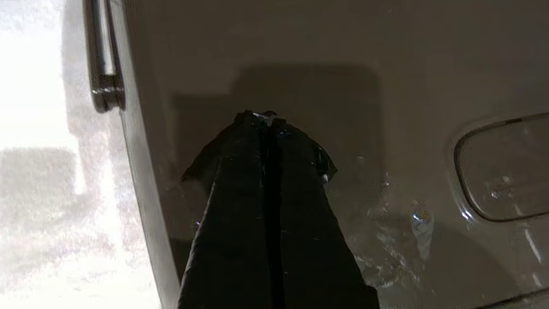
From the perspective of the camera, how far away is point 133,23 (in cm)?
16.3

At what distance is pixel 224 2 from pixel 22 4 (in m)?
0.281

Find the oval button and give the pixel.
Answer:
(534, 165)

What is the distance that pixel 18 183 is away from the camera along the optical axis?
316 mm

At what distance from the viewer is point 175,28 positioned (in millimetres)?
168

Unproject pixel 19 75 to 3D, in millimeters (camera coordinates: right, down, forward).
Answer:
(-220, -69, 341)

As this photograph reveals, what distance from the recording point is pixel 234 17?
17.7 cm

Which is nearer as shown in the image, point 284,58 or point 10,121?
point 284,58

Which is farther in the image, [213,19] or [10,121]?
[10,121]

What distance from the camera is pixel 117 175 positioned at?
334mm

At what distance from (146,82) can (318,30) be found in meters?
0.076

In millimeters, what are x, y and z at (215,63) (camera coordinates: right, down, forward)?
(-24, -36, 168)

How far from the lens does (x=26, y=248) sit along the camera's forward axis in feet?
0.994

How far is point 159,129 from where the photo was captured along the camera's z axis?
0.154m

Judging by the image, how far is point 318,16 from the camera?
186 millimetres

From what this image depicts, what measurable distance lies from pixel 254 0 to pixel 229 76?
3.8 centimetres

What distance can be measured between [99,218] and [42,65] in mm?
145
